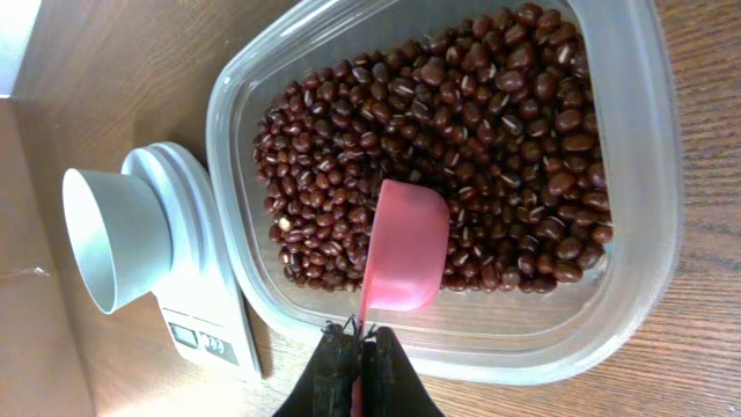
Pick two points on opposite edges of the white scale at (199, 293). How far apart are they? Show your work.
Actual span ≈ 21.3 cm
Opposite edges: (155, 143), (219, 370)
Span in pixels = √((219 - 155)² + (370 - 143)²) = 236 px
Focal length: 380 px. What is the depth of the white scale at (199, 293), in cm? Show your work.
Distance = focal length × actual span / span in pixels = 380 × 21.3 / 236 = 34.3 cm
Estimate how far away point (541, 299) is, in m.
0.119
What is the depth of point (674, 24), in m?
0.116
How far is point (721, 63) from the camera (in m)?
0.112
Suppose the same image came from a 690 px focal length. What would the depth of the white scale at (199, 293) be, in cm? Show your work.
Distance = focal length × actual span / span in pixels = 690 × 21.3 / 236 = 62.3 cm
